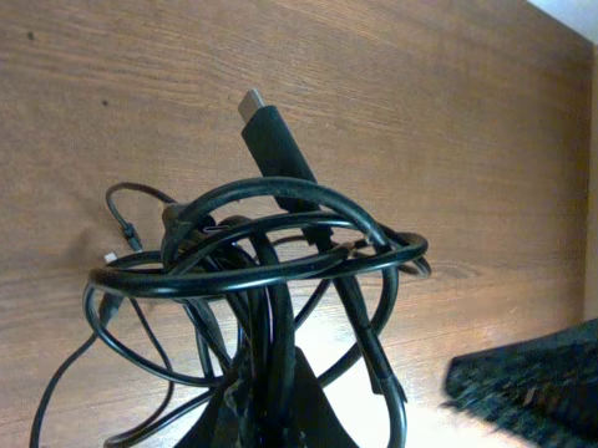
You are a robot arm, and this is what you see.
Camera distance of point x=79, y=407? No need to be exact.

11 in

Camera distance of point x=449, y=156? No need to be exact.

21 in

Camera distance of point x=77, y=186? No need to be exact.

11 in

Camera distance of point x=183, y=90? No need to be exact.

13 in

